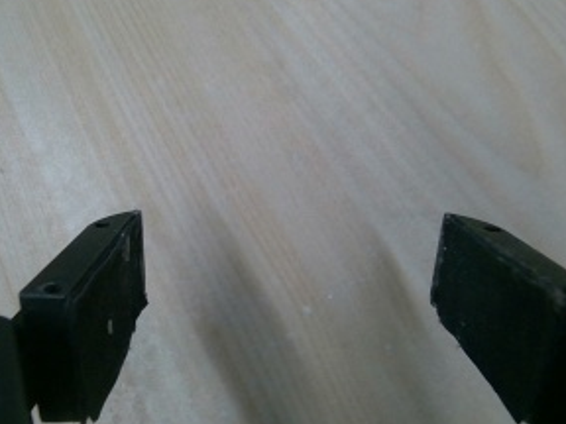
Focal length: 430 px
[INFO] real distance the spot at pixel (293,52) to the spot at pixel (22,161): 9.6 cm
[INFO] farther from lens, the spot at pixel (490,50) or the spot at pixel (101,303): the spot at pixel (490,50)
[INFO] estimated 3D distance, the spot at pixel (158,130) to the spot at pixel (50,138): 3.7 cm
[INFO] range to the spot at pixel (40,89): 13.8 cm
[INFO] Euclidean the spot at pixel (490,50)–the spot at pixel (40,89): 14.7 cm
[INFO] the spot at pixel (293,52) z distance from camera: 13.9 cm
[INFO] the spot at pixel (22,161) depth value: 13.2 cm
